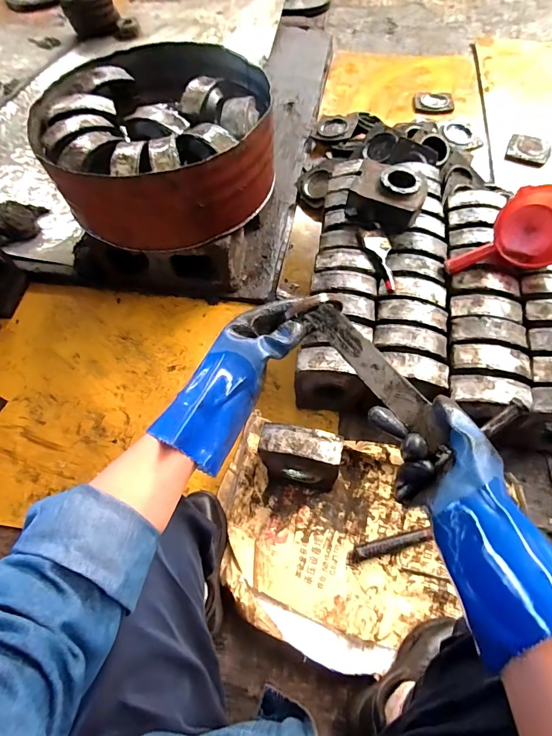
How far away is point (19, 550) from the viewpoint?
0.291 m

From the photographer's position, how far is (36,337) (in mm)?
1040

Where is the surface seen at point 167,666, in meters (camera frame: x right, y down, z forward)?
(-0.107, 0.297, 0.374)

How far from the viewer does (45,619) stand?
255 mm

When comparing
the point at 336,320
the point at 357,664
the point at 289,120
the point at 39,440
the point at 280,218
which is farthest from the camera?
the point at 289,120

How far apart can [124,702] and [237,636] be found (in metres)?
0.406

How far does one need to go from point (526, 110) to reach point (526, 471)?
1.346 meters

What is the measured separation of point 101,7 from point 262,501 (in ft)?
6.740

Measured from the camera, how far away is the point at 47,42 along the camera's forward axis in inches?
64.95

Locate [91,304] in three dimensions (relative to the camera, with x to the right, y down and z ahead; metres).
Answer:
(-0.525, -0.180, 1.072)

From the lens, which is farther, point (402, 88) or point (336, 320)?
point (402, 88)

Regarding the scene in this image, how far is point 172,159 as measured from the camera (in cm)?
74.4

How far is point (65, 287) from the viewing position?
111.3cm

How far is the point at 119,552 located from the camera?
1.004 feet

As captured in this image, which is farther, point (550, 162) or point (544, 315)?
point (550, 162)

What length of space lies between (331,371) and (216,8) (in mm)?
1864

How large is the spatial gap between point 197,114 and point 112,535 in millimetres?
895

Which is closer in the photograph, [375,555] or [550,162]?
[375,555]

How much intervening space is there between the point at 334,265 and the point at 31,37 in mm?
1872

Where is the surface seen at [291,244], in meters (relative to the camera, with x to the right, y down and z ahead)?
(0.046, -0.371, 1.126)

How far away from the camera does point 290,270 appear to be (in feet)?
3.582

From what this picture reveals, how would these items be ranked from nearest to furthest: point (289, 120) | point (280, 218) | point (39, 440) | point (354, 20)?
point (39, 440)
point (280, 218)
point (289, 120)
point (354, 20)

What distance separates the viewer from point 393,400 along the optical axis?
40.5cm
